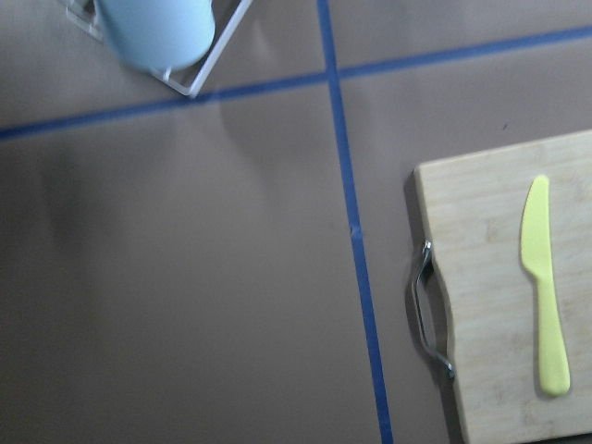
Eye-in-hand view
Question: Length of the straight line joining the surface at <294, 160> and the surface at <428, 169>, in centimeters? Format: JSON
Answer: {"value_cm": 11.0}

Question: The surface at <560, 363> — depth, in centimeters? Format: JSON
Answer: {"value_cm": 33.2}

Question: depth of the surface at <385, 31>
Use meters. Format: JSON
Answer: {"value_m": 0.360}

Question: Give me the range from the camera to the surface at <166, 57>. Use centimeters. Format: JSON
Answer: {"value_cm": 26.8}

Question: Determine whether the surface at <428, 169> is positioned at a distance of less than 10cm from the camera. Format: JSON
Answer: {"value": false}

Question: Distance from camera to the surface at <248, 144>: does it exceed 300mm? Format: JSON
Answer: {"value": true}

